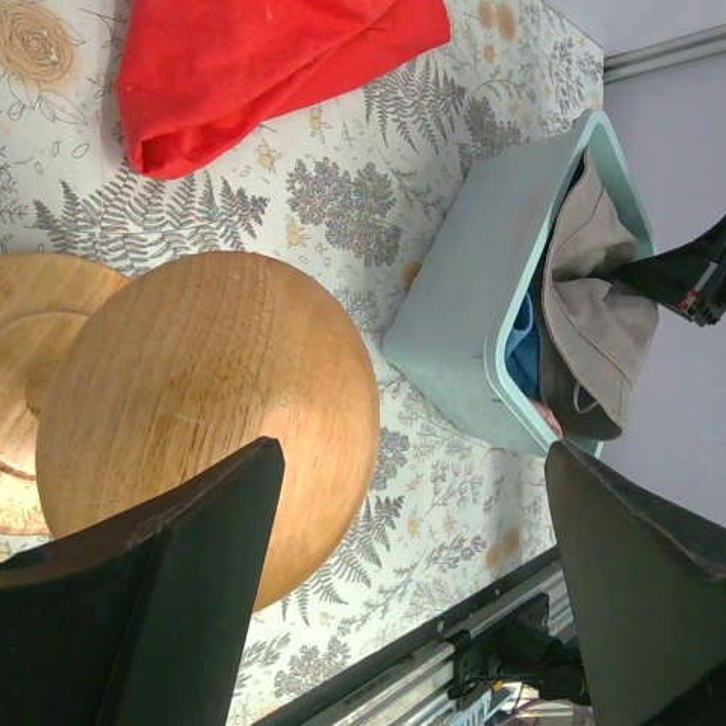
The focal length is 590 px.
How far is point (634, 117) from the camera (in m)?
0.883
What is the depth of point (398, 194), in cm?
54.6
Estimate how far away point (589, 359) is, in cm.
50.3
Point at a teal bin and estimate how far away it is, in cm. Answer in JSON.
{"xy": [446, 336], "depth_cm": 47.4}
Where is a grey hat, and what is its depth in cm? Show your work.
Location: (598, 331)
Edges: (594, 439), (603, 189)
Apparent size = sqrt((603 - 594)^2 + (439 - 189)^2) = 250 px
Physical size ≈ 22.2 cm
Distance = focal length * physical size / apparent size = 590 * 22.2 / 250 = 52.4 cm
